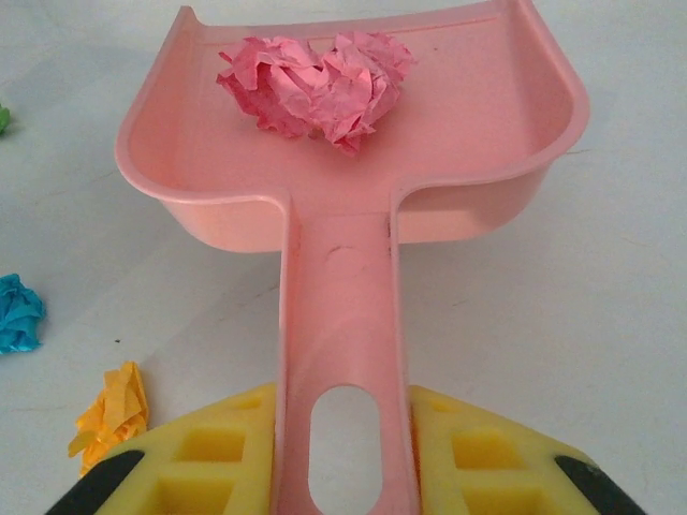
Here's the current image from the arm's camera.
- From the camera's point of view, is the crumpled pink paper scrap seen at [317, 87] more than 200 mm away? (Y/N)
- N
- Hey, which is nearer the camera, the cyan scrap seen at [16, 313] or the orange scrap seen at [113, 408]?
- The orange scrap is closer to the camera.
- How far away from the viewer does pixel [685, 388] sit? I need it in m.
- I'd estimate 0.169 m.
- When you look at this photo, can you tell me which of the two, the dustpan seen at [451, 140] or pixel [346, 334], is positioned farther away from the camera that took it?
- The farther one is the dustpan seen at [451, 140].
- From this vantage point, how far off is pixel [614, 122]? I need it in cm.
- Somewhere near 25.9 cm.
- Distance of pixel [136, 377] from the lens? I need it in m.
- It's roughly 0.191 m from the lens.
